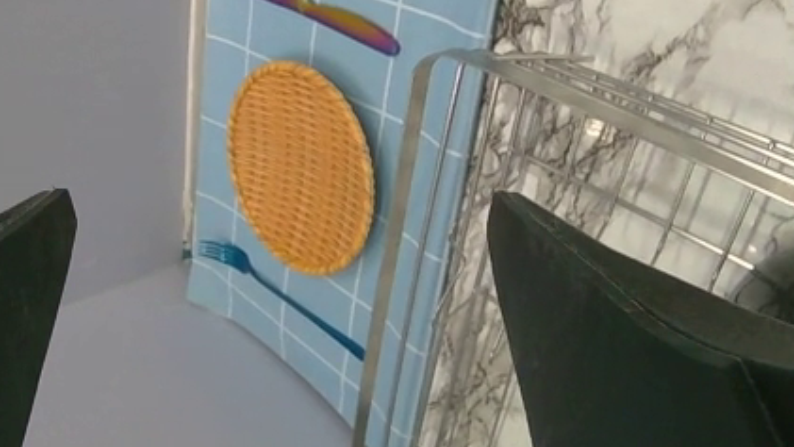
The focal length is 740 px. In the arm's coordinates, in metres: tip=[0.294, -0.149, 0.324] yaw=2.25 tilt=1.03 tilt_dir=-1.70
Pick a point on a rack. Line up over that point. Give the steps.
Rack: pixel (693, 191)
Spot straight below the gripper: (788, 64)
Offset right in the image: about -0.039 m
Offset up in the image: about -0.072 m
Image right, in the arm's axes = (cos(yaw), sin(yaw)) = (cos(2.25), sin(2.25)) = (-0.628, 0.778)
Image up, in the arm's axes = (-sin(yaw), cos(yaw)) = (-0.778, -0.628)
Move = offset right * image right + offset up * image up = -0.039 * (-0.628, 0.778) + (-0.072) * (-0.778, -0.628) = (0.081, 0.015) m
Goal = tip + move = (0.294, -0.149) + (0.081, 0.015) = (0.375, -0.134) m
Distance to move = sqrt(0.081^2 + 0.015^2) = 0.082 m
Lined up before moving (within 0.02 m)? 0.082 >= 0.02, so no
